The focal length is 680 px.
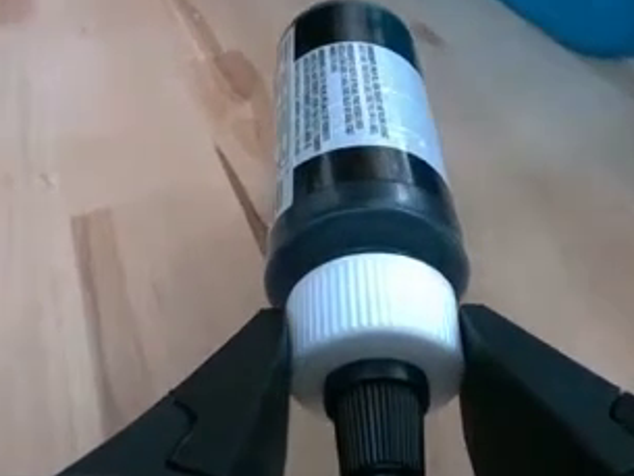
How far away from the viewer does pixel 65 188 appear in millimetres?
191

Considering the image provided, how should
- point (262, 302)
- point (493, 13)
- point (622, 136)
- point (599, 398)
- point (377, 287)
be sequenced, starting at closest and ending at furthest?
point (599, 398), point (377, 287), point (262, 302), point (622, 136), point (493, 13)

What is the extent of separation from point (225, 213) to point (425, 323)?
0.09m

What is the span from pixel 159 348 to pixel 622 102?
14.9 cm

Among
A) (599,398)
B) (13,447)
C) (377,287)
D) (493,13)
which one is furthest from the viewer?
(493,13)

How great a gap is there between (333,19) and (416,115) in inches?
1.40

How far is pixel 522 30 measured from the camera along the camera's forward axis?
233mm

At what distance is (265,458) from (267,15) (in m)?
0.21

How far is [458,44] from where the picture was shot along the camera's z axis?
230mm

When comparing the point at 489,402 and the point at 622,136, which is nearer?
the point at 489,402

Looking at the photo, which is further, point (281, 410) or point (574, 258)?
point (574, 258)

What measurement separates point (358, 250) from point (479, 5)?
7.04 inches

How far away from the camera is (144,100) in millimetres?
219

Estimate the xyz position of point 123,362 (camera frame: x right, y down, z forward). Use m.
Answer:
(-0.042, 0.027, 0.146)

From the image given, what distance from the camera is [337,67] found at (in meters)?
0.13

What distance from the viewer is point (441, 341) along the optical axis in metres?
0.09

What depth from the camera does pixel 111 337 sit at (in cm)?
15.1

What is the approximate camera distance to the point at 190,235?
17.3 cm

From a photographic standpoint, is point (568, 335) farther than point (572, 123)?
No

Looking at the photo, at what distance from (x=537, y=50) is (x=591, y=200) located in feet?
0.24

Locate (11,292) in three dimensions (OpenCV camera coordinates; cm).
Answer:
(-7.4, 1.3, 16.3)

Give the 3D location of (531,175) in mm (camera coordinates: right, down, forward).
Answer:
(57, -17, 179)

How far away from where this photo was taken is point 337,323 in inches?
3.69
